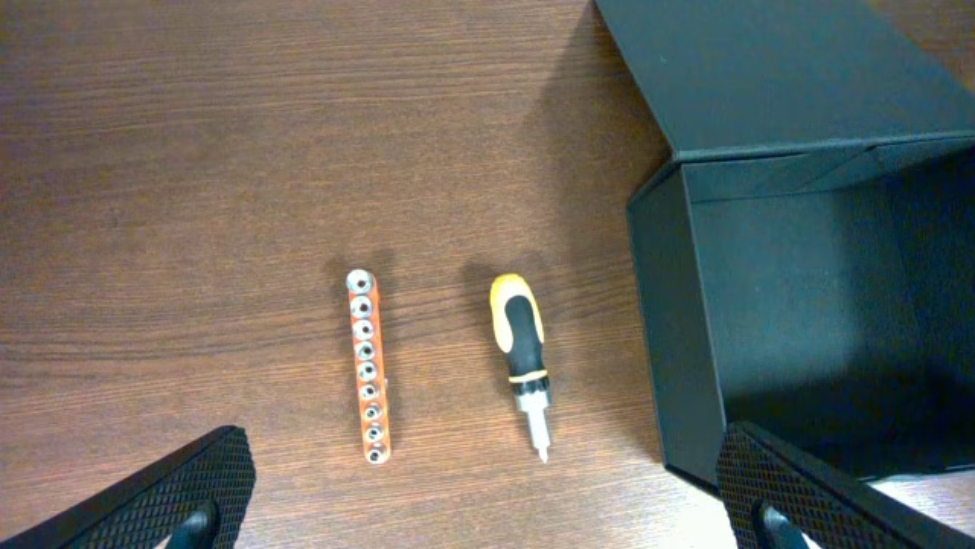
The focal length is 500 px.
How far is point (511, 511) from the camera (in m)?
0.314
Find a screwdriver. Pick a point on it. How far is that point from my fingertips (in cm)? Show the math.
Where the fingertips would meet: at (483, 451), depth ≈ 9.5 cm
Screwdriver: at (520, 334), depth ≈ 30.3 cm
Ahead = object depth - fingertip depth = 30.3 - 9.5 = 20.8 cm
Right of the fingertips ≈ 2.0 cm
Down from the fingertips ≈ 0.2 cm
Distance = √(ahead² + right² + down²) = √(20.8² + 2.0² + 0.2²) = 20.9 cm
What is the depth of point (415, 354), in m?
0.326
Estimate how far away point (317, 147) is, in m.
0.346
